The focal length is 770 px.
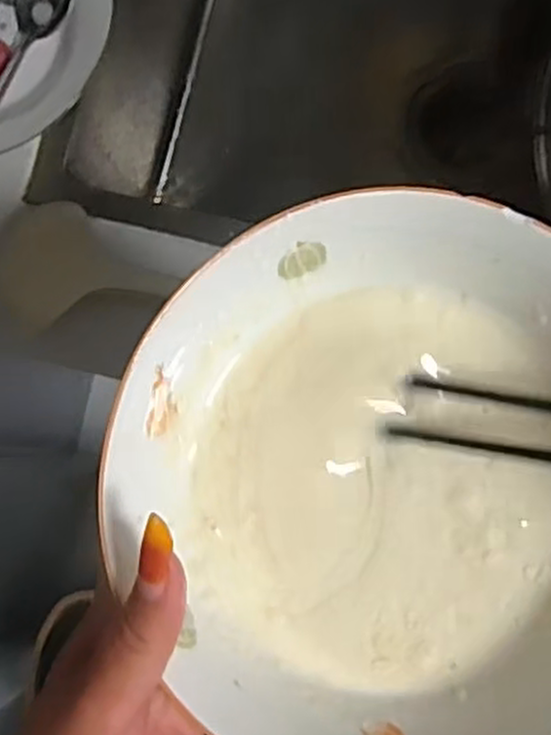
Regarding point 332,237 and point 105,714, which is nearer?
point 105,714

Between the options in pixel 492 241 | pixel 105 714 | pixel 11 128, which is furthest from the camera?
pixel 11 128

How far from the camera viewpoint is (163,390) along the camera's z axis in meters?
0.242

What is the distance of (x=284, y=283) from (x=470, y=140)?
1.935 ft

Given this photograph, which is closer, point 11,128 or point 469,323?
point 469,323

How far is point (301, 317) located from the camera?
27.1 centimetres

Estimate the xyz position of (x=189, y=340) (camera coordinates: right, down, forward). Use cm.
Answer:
(-2.8, -0.8, 24.6)

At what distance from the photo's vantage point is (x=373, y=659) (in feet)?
0.853

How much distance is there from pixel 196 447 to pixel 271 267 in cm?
6.6

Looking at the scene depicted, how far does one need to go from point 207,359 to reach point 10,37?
1.327 feet

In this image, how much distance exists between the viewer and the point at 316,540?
26.5 cm

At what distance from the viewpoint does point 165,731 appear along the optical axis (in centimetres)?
25.0

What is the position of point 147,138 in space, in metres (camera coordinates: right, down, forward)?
(-0.116, -0.202, 0.702)

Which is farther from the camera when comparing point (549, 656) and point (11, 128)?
point (11, 128)

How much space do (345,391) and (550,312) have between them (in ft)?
0.230

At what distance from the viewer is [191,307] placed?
238 mm

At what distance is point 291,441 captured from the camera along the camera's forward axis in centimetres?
26.5

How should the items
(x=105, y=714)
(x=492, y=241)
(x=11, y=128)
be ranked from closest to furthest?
1. (x=105, y=714)
2. (x=492, y=241)
3. (x=11, y=128)

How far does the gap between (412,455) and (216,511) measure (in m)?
0.071

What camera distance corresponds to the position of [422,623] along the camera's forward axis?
26.2 centimetres

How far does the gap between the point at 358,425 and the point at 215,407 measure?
1.97 inches

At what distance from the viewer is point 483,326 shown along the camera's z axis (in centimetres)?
26.8

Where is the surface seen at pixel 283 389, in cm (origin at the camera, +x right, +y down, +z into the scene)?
(0.2, 0.9, 26.4)
